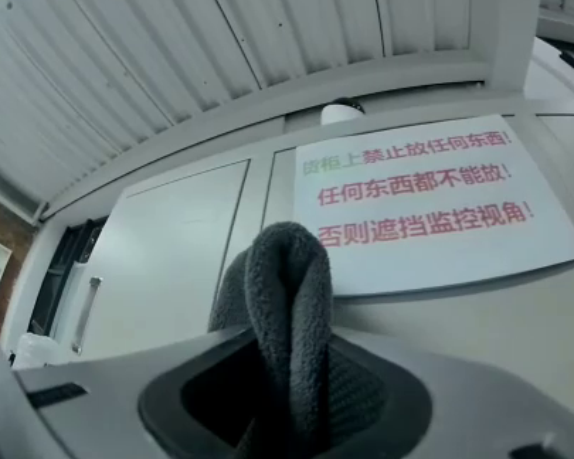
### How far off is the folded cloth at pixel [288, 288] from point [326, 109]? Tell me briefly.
Point [326, 109] and the folded cloth at pixel [288, 288] sit about 27.7 centimetres from each other.

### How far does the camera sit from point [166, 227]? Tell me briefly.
From the viewpoint of this photo, point [166, 227] is 23.3 centimetres away.

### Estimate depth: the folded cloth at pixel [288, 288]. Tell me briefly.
The estimated depth of the folded cloth at pixel [288, 288] from the camera is 9.4 centimetres.

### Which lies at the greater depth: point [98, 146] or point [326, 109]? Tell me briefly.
Between point [98, 146] and point [326, 109], the one lying at greater depth is point [98, 146].

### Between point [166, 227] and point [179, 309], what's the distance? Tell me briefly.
As the crow flies, point [166, 227] to point [179, 309] is 10.8 centimetres.

